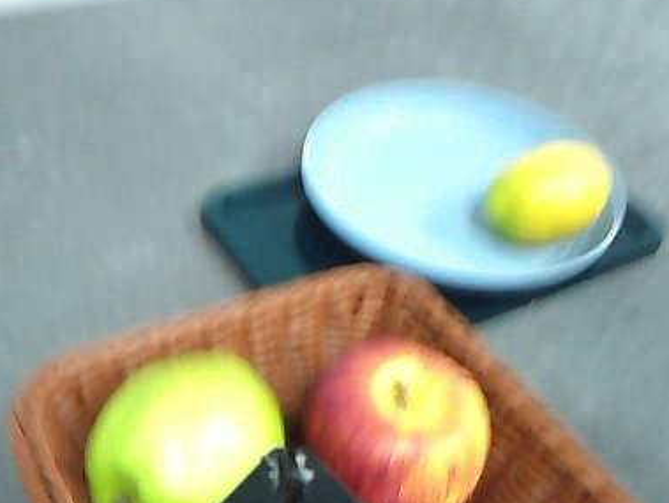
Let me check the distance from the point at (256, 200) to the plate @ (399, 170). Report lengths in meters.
Approximately 0.106 m
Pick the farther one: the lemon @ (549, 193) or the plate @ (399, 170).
The plate
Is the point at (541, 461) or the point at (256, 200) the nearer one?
The point at (541, 461)
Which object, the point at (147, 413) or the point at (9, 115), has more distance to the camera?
The point at (9, 115)
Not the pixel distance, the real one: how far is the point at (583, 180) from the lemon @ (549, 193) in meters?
Approximately 0.022 m
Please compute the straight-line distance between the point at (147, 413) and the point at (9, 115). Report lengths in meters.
Approximately 0.379 m
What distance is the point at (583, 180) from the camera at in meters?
Approximately 0.483 m
